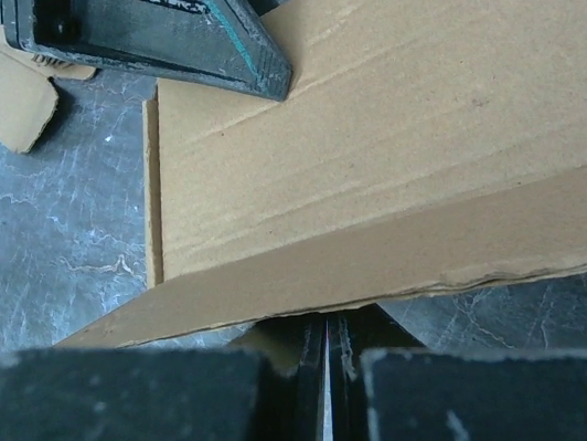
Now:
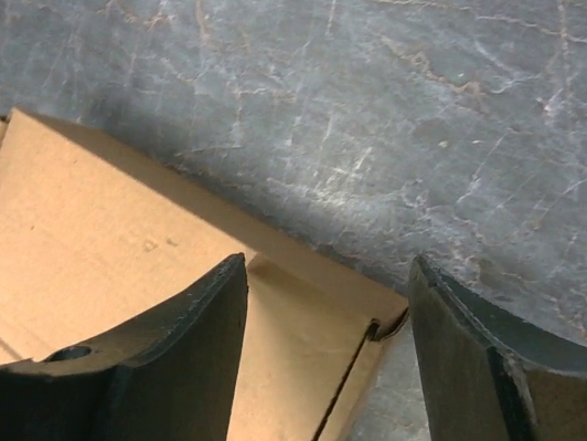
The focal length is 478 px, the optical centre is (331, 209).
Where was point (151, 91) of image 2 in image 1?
hidden
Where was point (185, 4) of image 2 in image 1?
out of view
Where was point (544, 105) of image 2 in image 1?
out of view
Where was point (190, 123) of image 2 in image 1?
hidden
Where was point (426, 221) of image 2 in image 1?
out of view
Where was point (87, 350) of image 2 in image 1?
on the gripper
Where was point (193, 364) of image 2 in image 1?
on the gripper
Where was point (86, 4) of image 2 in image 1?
hidden
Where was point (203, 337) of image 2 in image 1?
on the gripper
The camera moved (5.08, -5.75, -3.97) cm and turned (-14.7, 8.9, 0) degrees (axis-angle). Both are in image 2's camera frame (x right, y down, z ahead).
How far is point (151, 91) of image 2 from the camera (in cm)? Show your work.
In image 1: hidden, so can't triangulate
Estimated depth ≈ 23.3 cm
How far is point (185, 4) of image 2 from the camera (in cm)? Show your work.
In image 1: out of view, so can't triangulate
Estimated depth ≈ 22.4 cm
